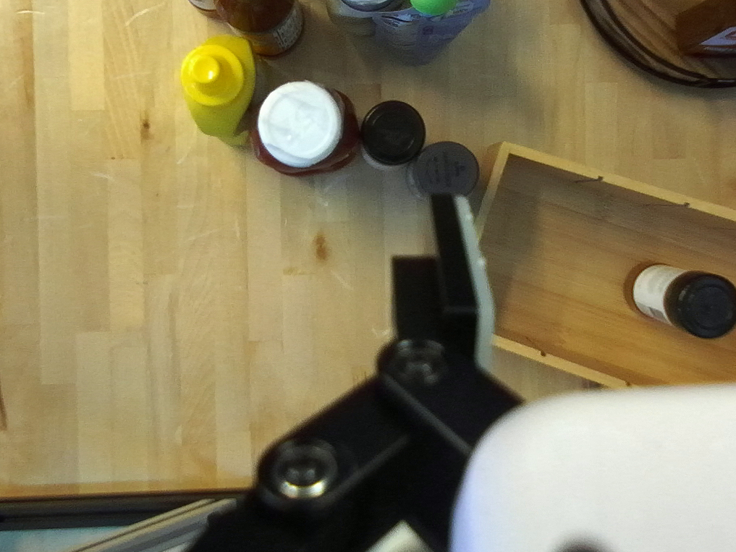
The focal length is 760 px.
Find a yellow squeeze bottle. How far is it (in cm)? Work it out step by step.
Location: (220, 63)
Endpoints: (182, 81), (252, 93)
Size in pixels = √((252 - 182)² + (93 - 81)²) = 71 px
Real size ≈ 4.5 cm
Distance from the camera = focal length · real size / size in pixels = 760 · 4.5 / 71 = 48.2 cm
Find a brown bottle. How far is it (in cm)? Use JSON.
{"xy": [258, 6], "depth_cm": 49.7}
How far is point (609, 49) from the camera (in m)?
0.629
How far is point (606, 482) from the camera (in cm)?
8.0
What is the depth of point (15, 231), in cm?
62.1
